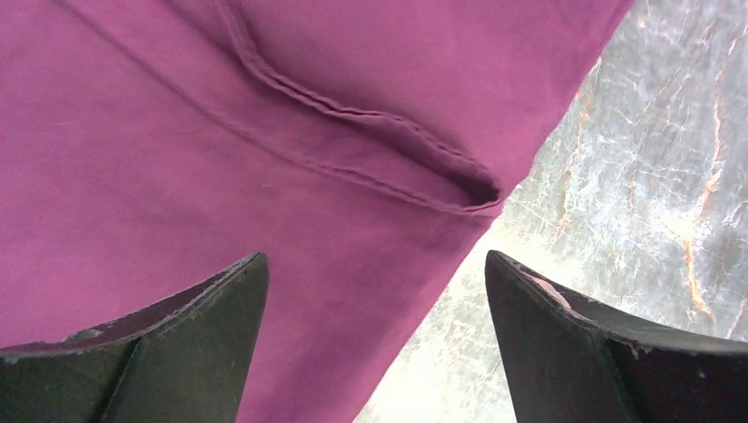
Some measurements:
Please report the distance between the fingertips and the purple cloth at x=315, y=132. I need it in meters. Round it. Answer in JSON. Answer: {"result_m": 0.11}
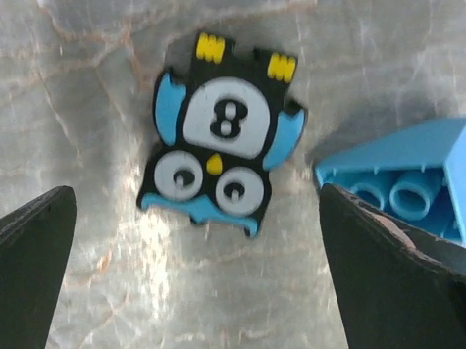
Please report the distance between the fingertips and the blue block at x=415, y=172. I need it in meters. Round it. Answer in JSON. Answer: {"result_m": 0.08}
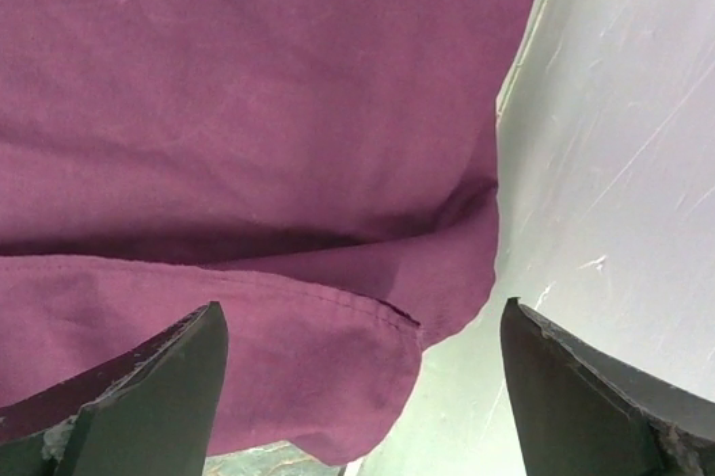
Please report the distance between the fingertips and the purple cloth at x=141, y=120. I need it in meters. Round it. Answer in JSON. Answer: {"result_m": 0.12}
